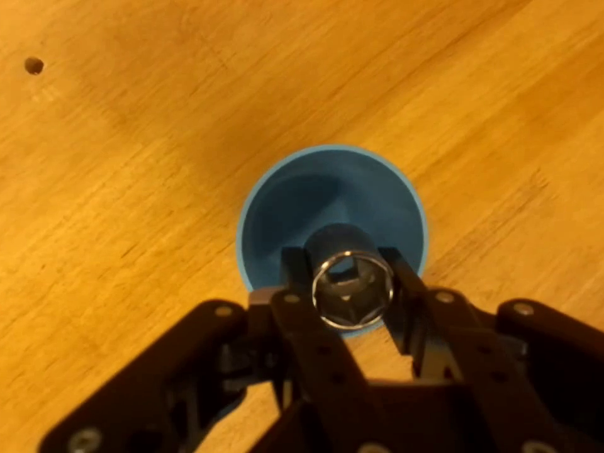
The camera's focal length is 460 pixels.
excess range of the spot at pixel 195,146 relative to the metal block @ 353,301 (meters): 0.091
est. distance the spot at pixel 455,48 to the metal block @ 353,301 (meters): 0.175
the spot at pixel 556,116 observed depth (meters): 0.273
depth reading for the spot at pixel 55,145 (meters): 0.238
